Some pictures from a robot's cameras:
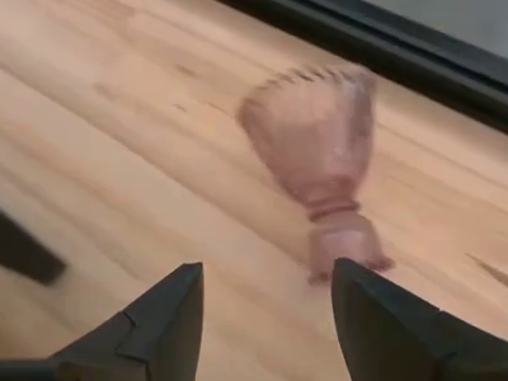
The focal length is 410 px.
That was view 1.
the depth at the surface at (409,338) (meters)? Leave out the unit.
0.070
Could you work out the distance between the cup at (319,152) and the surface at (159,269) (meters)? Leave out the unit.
0.100
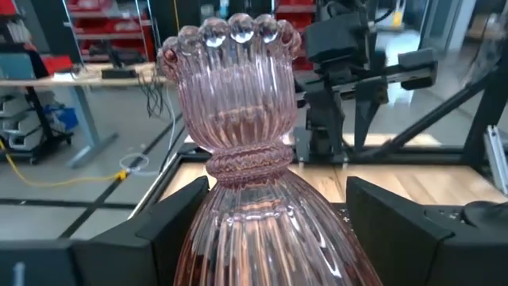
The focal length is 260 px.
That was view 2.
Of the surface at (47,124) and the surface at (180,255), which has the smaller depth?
surface at (180,255)
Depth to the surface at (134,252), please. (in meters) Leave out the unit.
0.052
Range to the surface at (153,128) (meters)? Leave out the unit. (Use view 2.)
3.157
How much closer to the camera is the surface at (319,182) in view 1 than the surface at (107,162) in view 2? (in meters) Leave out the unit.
2.248
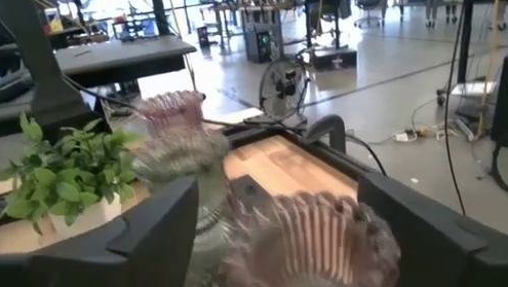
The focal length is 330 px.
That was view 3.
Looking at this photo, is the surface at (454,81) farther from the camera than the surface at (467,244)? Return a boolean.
True
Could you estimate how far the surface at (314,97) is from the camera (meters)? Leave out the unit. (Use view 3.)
3.270
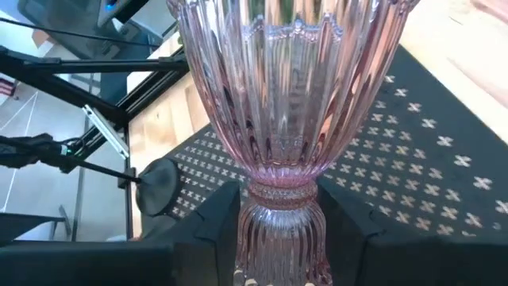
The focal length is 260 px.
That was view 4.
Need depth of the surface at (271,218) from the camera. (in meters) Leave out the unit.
0.085
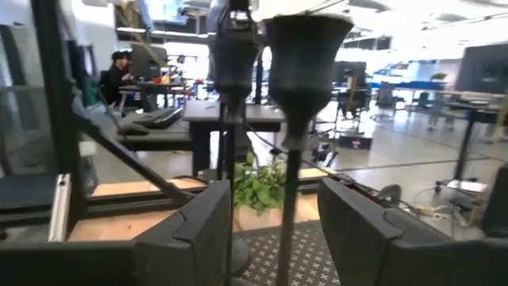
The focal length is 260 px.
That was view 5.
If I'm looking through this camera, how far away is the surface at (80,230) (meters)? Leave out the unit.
0.516
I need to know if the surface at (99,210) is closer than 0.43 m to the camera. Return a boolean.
False
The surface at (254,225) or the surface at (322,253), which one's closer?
surface at (322,253)
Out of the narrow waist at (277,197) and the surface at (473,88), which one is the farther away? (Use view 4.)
surface at (473,88)
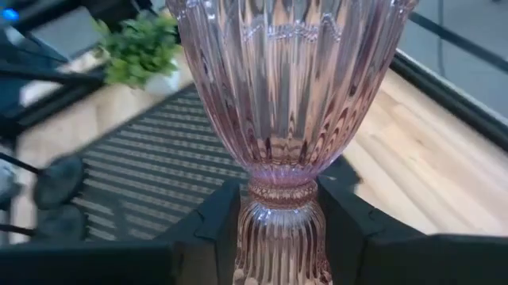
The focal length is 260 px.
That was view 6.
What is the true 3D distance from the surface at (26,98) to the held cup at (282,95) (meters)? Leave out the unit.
0.836
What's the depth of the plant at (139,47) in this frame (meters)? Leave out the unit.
0.431
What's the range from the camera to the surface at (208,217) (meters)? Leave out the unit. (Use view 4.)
0.069
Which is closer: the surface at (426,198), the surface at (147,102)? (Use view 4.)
surface at (426,198)
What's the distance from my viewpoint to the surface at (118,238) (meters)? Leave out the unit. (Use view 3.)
0.063
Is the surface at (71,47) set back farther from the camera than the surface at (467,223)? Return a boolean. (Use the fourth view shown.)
True
